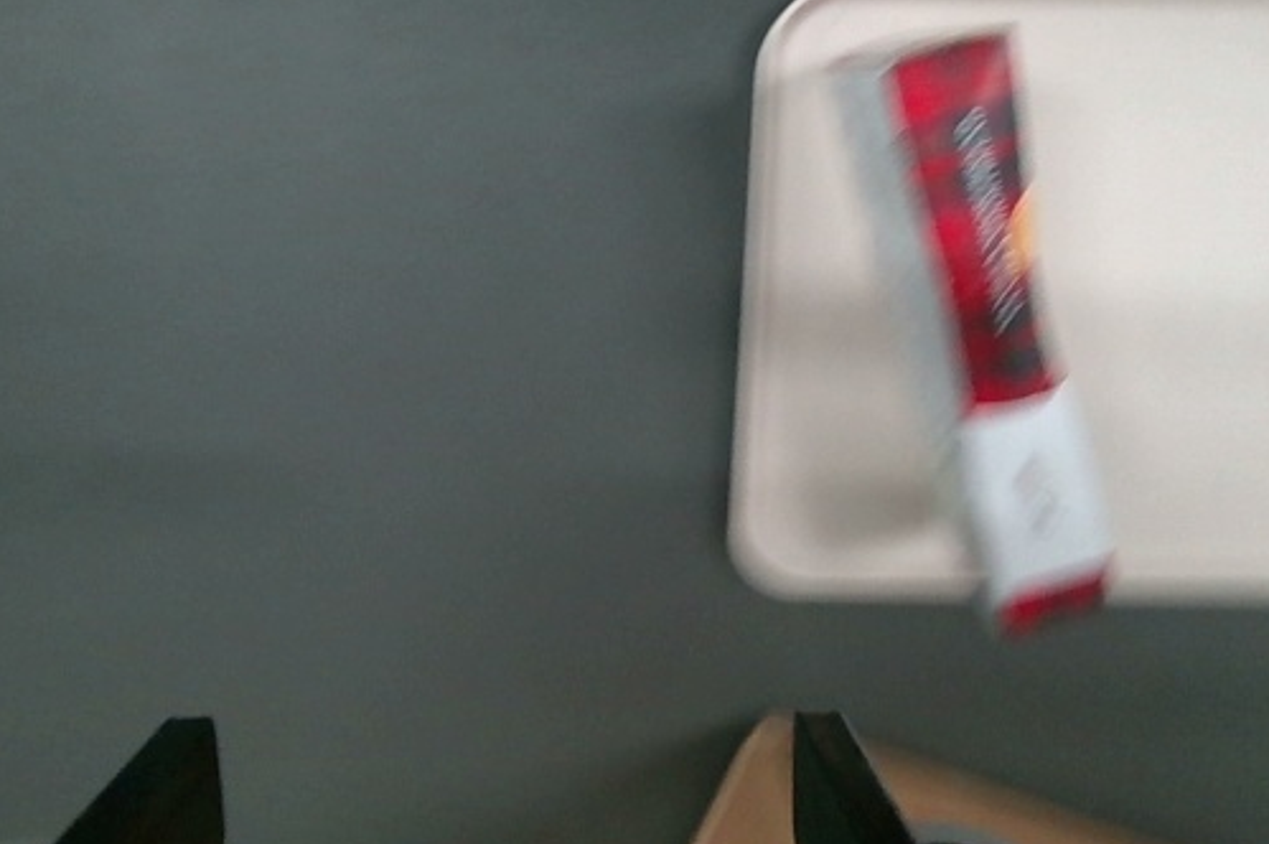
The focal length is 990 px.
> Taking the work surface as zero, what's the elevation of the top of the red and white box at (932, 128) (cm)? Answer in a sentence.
The top of the red and white box at (932, 128) is 12.8 centimeters above the work surface.
